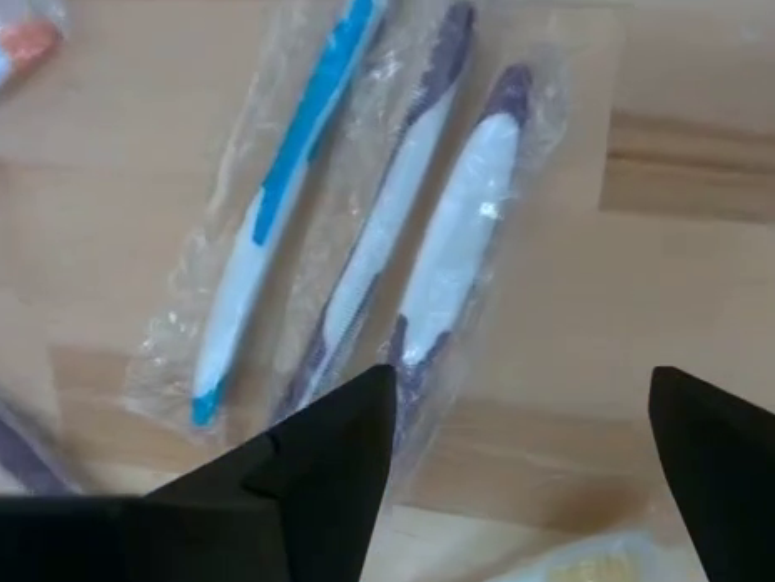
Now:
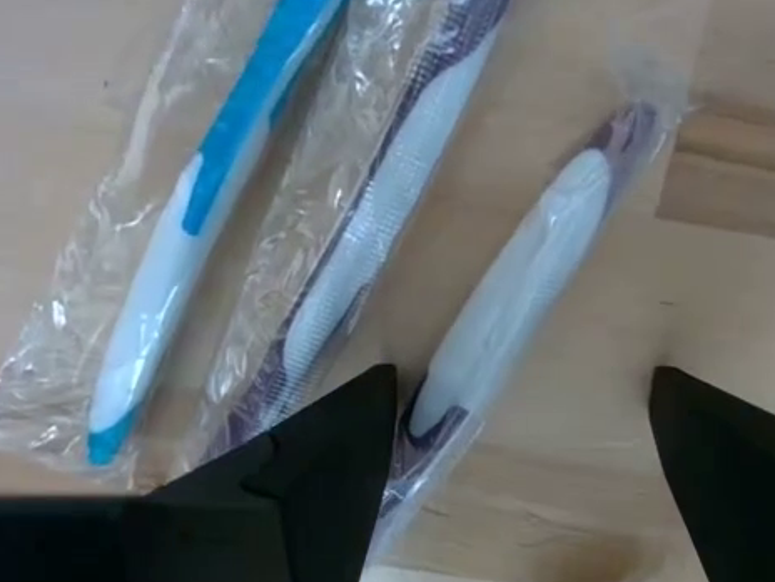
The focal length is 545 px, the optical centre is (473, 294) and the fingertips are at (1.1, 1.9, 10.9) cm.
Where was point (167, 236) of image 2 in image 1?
[242, 247]
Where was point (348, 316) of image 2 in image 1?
[367, 299]
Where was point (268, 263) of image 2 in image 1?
[311, 267]
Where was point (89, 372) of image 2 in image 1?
[192, 353]
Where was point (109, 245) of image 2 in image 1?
[204, 257]
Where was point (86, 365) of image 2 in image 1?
[190, 348]
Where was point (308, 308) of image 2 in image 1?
[339, 295]
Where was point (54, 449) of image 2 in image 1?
[171, 413]
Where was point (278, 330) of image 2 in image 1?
[320, 312]
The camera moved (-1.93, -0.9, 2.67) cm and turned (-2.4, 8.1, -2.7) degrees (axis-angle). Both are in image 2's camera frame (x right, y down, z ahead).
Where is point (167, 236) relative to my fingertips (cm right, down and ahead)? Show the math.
In image 1: (242, 247)
Lens distortion: small
Corrected for the turn = (242, 247) rotated by (2.4, -8.1, 2.7) degrees = (146, 206)
Disparity in y = 206 - 236 = -30 px
Pixels from centre = 206 - 294 = -88 px
Depth = (focal length * move down - pixels from centre * move ahead) / disparity = (545 * (-0.9) - (-88) * 2.67) / (-30) = (-490.5 - (-234.96)) / (-30) = -255.54 / (-30) = 8.5 cm
Right of the camera = (x - centre x) * depth / focal length = (167 - 473) * 8.5 / 545 = -4.8 cm
Down from the camera = (y - centre y) * depth / focal length = (236 - 294) * 8.5 / 545 = -0.9 cm
From the fingertips = (right, down, depth) - fingertips = (-4.8, -0.9, 8.5) - (1.1, 1.9, 10.9) = (-5.9, -2.8, -2.4) cm
Between the fingers? no
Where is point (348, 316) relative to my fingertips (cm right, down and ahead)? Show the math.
In image 1: (367, 299)
Lens distortion: small
Corrected for the turn = (367, 299) rotated by (2.4, -8.1, 2.7) degrees = (285, 269)
Disparity in x = 285 - 348 = -63 px
Pixels from centre = 285 - 473 = -188 px
Depth = (focal length * move right - pixels from centre * move ahead) / disparity = (545 * (-1.93) - (-188) * 2.67) / (-63) = (-1051.85 - (-501.96)) / (-63) = -549.89 / (-63) = 8.7 cm
Right of the camera = (x - centre x) * depth / focal length = (348 - 473) * 8.7 / 545 = -2.0 cm
Down from the camera = (y - centre y) * depth / focal length = (316 - 294) * 8.7 / 545 = 0.4 cm
From the fingertips = (right, down, depth) - fingertips = (-2.0, 0.4, 8.7) - (1.1, 1.9, 10.9) = (-3.1, -1.5, -2.2) cm
Between the fingers? no
